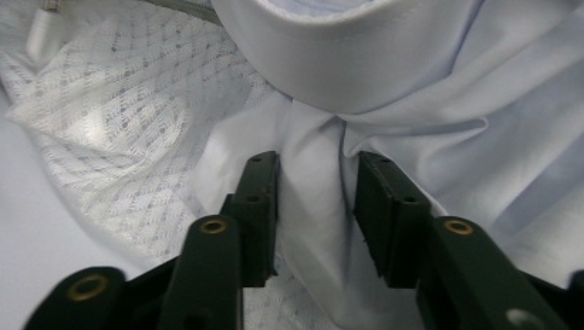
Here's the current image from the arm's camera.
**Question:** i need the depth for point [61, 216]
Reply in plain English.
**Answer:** From where the picture was taken, point [61, 216] is about 4.8 in away.

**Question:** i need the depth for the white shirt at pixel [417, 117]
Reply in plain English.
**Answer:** From where the picture was taken, the white shirt at pixel [417, 117] is about 3.9 in away.

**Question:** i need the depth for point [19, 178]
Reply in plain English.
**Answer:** From where the picture was taken, point [19, 178] is about 4.8 in away.

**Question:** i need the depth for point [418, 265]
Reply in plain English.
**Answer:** From where the picture was taken, point [418, 265] is about 3.0 in away.

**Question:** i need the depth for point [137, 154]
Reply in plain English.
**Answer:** From where the picture was taken, point [137, 154] is about 4.0 in away.

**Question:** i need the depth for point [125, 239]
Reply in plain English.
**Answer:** From where the picture was taken, point [125, 239] is about 4.0 in away.

